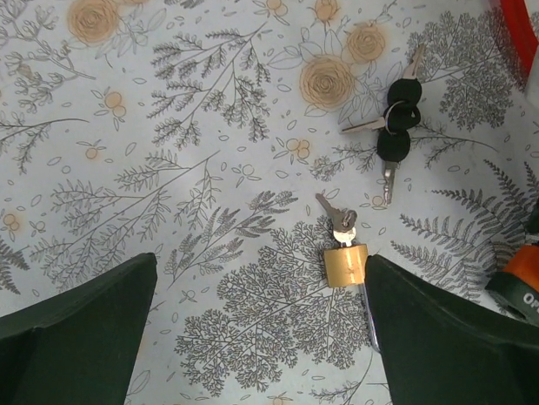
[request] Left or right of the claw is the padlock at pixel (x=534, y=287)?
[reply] Right.
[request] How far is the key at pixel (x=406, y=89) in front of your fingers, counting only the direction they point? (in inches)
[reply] 6 inches.
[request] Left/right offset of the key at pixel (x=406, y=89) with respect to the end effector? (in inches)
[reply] Right 4 inches.
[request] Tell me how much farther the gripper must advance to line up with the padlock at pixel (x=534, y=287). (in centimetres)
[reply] 3 centimetres.
